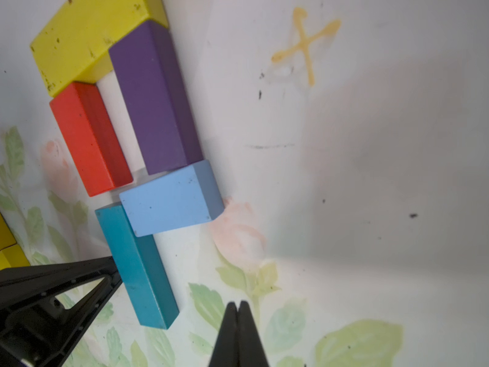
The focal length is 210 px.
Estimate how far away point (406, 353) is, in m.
0.10
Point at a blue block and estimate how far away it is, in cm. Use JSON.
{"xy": [135, 253], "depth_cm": 13.6}
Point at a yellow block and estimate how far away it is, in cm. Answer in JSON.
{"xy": [88, 24], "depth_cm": 10.1}
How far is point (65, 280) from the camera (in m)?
0.14
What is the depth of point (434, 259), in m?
0.08
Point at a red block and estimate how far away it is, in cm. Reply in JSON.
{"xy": [78, 107], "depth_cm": 12.0}
